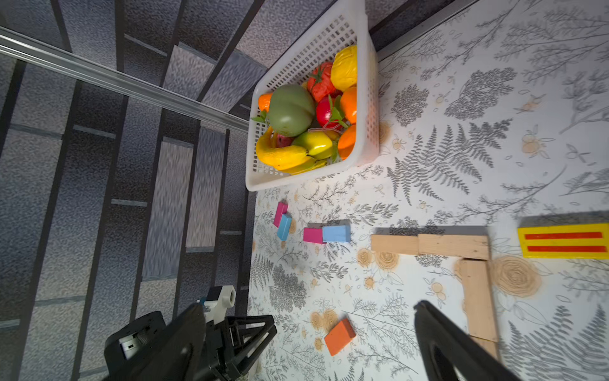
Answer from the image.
Q: What's the approach-axis offset to the orange block at (341,335) from the fingertips (inches)?
A: Around 6.5 inches to go.
Q: distance from fingertips to the yellow block at (548,240) (inches)?
A: I estimate 10.2 inches.
Q: Relative to the gripper, is the orange block at (341,335) on the left?
A: nope
